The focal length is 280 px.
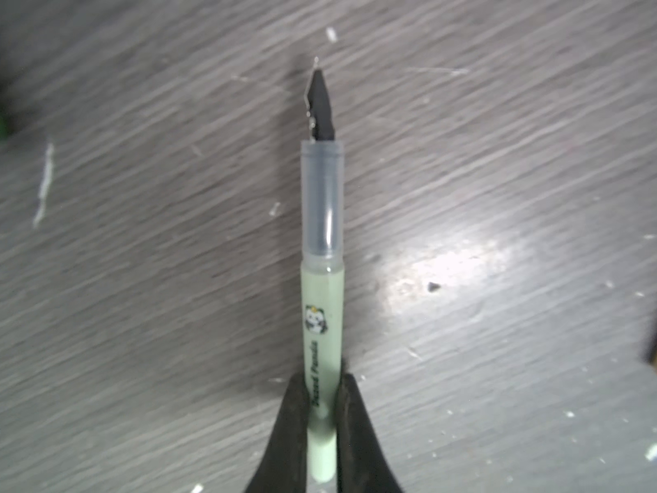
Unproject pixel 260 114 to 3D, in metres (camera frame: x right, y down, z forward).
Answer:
(-0.017, -0.032, 0.069)

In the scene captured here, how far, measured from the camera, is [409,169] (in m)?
0.08

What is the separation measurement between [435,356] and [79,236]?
117 millimetres

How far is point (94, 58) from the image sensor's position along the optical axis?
0.06 m

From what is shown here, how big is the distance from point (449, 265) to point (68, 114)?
11.1cm

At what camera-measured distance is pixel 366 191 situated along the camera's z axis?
0.08 meters

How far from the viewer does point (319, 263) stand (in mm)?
71

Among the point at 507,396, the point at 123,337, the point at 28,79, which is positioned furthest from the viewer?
the point at 507,396

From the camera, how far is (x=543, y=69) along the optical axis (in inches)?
2.79

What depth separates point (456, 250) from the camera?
0.09m

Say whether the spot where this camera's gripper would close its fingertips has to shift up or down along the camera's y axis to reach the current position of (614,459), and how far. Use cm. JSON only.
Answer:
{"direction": "down", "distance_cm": 3.8}

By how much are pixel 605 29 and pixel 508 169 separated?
37 millimetres

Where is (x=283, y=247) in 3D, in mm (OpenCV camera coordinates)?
(-13, 0, 81)

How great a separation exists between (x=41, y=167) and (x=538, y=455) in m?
0.20

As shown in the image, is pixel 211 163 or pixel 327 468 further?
pixel 327 468

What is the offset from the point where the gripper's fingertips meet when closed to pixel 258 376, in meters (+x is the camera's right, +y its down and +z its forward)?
(-0.021, -0.005, 0.000)

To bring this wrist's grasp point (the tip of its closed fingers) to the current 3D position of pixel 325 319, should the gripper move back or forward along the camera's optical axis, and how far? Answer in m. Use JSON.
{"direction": "back", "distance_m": 0.019}

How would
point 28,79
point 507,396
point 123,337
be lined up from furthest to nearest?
point 507,396
point 123,337
point 28,79

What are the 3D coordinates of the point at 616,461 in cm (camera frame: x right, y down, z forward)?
(12.3, 8.6, 12.5)

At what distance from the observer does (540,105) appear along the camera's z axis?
0.07 m

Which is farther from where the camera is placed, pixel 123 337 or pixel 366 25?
pixel 123 337

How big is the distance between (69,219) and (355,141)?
0.08 metres

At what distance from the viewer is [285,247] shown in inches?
3.20

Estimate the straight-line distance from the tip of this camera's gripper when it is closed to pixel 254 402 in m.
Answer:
0.02

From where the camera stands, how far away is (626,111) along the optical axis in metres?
0.08

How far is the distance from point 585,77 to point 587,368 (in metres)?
0.09

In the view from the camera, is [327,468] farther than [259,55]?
Yes
